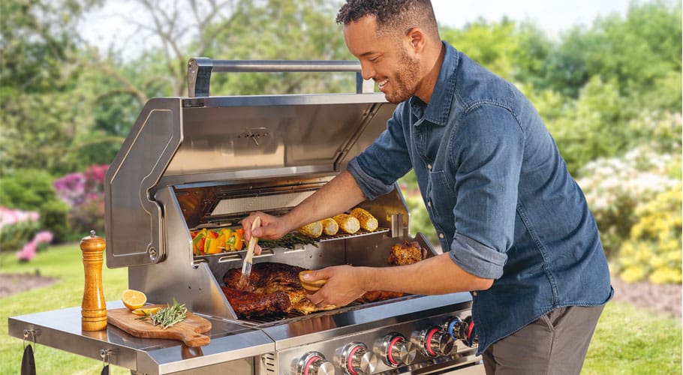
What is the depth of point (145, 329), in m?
2.533
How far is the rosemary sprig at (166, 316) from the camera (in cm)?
261.1
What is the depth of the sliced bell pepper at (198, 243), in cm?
302.3
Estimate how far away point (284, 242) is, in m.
3.230
